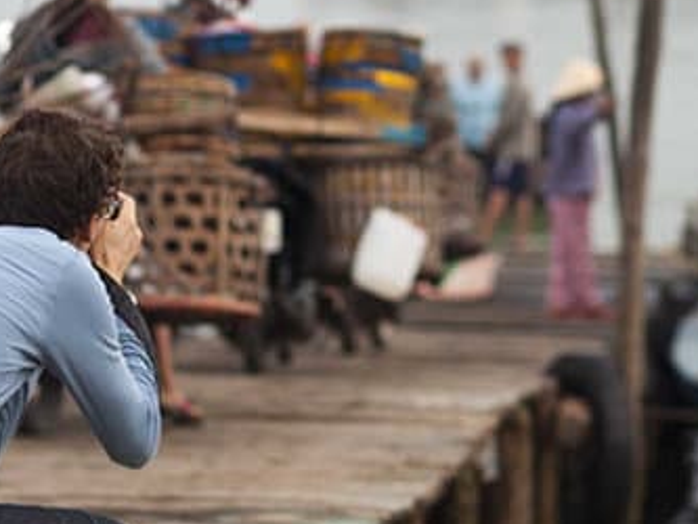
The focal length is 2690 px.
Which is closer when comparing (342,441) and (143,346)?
(143,346)

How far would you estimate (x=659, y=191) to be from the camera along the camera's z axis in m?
33.0

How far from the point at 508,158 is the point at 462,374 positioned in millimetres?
11476

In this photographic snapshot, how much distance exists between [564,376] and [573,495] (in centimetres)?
74

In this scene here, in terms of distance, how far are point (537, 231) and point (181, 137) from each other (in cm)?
1584

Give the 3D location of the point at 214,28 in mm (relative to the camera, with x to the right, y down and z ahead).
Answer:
(-519, -906, 10477)

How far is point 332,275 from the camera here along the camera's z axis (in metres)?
10.7

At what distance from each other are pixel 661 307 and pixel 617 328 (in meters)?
3.32

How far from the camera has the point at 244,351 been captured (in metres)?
11.2

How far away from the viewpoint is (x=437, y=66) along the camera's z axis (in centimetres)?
1486

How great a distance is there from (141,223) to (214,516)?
1260 millimetres

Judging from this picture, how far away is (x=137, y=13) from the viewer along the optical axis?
10.8 metres

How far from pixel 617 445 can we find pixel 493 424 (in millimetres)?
1762

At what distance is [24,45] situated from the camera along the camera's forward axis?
9.16 m

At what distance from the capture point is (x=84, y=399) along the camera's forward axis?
491 centimetres

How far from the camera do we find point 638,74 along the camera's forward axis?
12.6m

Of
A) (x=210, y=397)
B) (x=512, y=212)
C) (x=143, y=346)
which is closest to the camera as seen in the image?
(x=143, y=346)

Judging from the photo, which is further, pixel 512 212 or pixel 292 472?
pixel 512 212

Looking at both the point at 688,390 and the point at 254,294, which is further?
the point at 688,390

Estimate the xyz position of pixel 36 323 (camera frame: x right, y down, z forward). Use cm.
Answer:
(-55, 11, 483)

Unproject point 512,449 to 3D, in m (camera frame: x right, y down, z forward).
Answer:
(0.65, 0.75, 10.74)

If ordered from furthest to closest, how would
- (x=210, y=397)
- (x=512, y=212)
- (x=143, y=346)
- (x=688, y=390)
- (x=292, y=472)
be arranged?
(x=512, y=212)
(x=688, y=390)
(x=210, y=397)
(x=292, y=472)
(x=143, y=346)

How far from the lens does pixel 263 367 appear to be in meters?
11.2
